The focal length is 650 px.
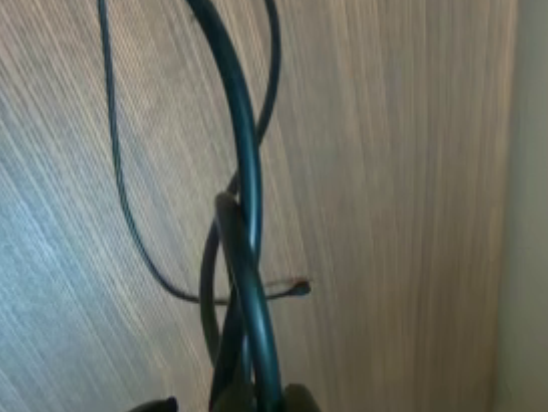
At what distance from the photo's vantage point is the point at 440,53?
1.622 ft

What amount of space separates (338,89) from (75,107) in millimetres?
187

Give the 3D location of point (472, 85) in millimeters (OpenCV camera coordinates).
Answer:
(165, -100, 536)

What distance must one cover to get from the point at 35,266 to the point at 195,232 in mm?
110

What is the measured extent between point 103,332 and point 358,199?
8.81 inches

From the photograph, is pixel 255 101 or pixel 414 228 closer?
pixel 255 101

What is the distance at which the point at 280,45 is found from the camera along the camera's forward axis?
1.344ft

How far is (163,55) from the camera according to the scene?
1.217 feet

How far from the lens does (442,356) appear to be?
0.772 m

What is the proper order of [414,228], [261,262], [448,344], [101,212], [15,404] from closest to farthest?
[101,212] → [15,404] → [261,262] → [414,228] → [448,344]

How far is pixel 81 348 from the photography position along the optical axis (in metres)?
0.455

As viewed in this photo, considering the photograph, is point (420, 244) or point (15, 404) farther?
point (420, 244)

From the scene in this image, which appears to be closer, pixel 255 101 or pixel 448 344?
pixel 255 101

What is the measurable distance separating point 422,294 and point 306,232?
0.683 feet

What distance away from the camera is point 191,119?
0.405 meters

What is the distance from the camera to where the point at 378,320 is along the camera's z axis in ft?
2.132

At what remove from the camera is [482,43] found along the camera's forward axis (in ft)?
1.688

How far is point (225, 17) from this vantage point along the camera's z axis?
38.0 centimetres

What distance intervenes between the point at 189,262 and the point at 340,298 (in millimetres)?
179

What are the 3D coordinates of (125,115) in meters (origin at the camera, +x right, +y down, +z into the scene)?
(-0.087, -0.053, 0.378)

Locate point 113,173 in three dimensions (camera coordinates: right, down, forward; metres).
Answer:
(-0.097, -0.020, 0.395)

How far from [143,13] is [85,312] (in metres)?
0.206

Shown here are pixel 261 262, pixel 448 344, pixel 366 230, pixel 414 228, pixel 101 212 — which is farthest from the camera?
pixel 448 344
